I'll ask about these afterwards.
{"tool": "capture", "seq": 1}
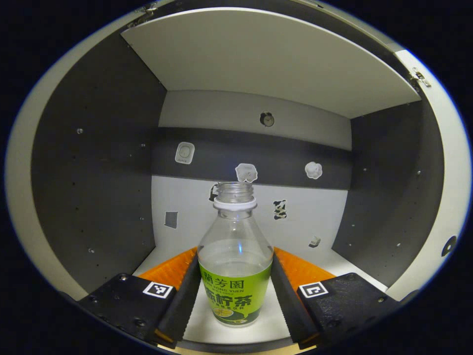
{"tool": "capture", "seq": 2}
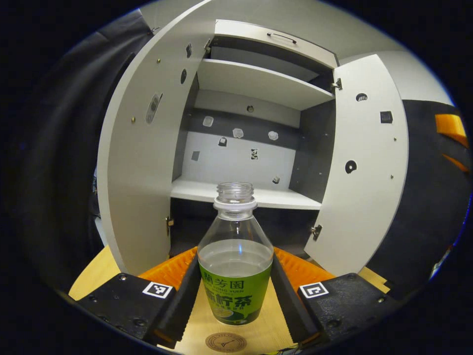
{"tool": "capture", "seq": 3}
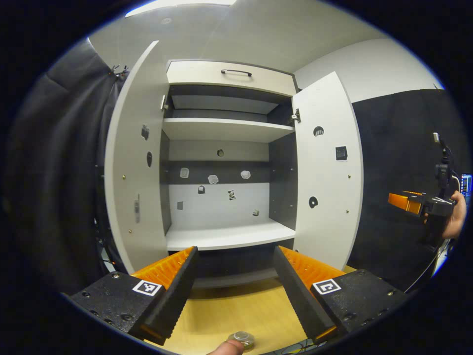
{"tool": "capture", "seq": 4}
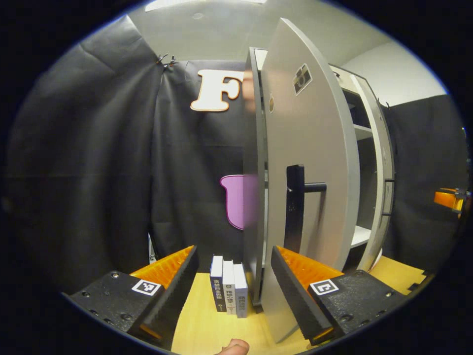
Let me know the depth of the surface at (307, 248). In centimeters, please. 15.3 cm
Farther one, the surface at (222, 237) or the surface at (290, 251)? the surface at (222, 237)
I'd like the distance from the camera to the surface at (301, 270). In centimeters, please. 8.8 cm
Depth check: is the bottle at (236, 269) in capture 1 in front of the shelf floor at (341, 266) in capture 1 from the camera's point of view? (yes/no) yes
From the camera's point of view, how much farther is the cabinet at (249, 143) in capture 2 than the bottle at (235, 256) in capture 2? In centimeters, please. 54.2 cm
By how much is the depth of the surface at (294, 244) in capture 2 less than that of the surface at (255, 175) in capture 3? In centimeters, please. 26.0 cm
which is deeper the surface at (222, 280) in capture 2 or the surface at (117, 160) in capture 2 the surface at (117, 160) in capture 2
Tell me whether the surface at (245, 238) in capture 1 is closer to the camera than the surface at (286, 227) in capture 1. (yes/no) yes
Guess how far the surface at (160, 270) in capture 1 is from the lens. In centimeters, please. 9.0 cm
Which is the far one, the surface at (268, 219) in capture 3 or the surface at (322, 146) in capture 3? the surface at (268, 219) in capture 3
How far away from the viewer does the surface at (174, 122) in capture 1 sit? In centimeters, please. 30.0 cm
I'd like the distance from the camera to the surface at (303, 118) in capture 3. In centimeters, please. 45.6 cm
